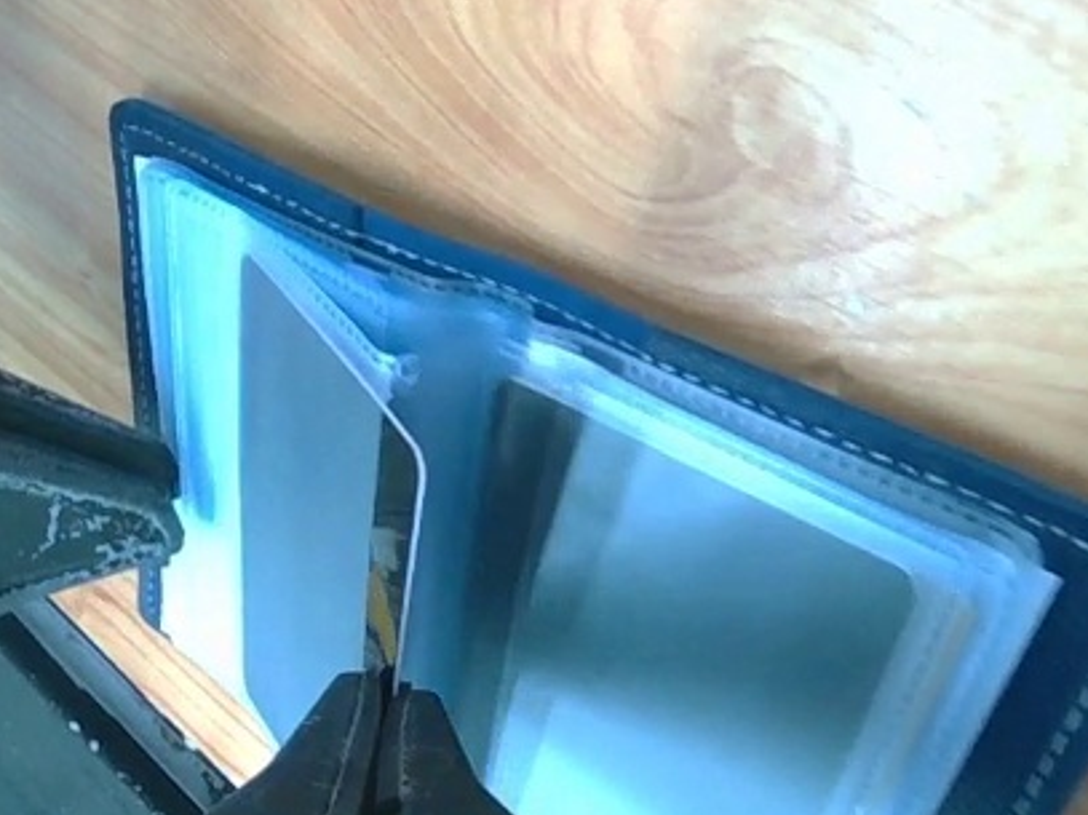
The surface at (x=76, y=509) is 2.9 centimeters above the tabletop.
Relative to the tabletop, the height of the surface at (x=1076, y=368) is 0.0 centimeters.
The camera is 11.4 centimeters above the tabletop.
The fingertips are 2.6 centimeters off the tabletop.
